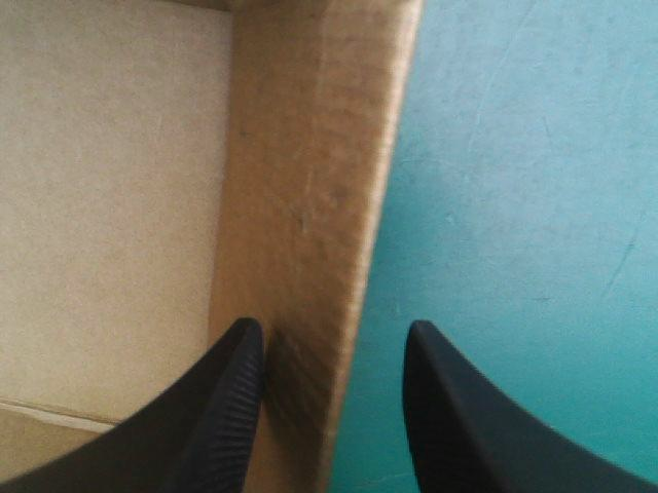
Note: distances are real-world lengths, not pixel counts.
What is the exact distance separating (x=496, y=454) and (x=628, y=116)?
0.157 meters

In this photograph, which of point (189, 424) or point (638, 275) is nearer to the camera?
point (189, 424)

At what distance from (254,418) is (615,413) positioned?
165mm

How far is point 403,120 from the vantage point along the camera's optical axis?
0.186 m

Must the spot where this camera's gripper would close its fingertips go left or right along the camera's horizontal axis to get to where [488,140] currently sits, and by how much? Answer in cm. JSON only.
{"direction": "right", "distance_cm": 5.7}

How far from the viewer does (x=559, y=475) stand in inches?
2.51

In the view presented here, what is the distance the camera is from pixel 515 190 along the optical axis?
18.9cm

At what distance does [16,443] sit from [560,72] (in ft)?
0.813

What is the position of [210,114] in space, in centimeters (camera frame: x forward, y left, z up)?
(18.5, 4.3, 3.9)

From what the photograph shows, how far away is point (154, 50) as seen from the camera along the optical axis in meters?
0.181

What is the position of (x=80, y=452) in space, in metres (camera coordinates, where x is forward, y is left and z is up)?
(0.067, 0.032, -0.030)

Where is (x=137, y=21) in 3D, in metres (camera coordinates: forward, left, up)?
(0.180, 0.067, 0.071)

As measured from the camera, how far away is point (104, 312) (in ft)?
0.668

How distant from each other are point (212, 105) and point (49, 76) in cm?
5.9

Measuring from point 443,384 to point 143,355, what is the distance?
15.4 cm

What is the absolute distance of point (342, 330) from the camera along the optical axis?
99mm

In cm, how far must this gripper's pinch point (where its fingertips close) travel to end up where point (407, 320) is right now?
8.6

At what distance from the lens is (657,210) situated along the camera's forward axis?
0.188 metres

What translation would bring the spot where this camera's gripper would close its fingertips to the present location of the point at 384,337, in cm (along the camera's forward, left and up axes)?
(8.2, -2.1, -1.4)

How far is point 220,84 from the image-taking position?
18.2cm

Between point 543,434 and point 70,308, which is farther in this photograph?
point 70,308

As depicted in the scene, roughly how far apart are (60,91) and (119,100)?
2.2 centimetres

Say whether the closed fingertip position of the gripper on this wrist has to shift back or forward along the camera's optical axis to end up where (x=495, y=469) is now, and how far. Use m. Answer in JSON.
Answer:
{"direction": "back", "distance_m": 0.058}

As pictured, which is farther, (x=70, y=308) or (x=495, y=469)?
(x=70, y=308)

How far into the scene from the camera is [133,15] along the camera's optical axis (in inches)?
7.06
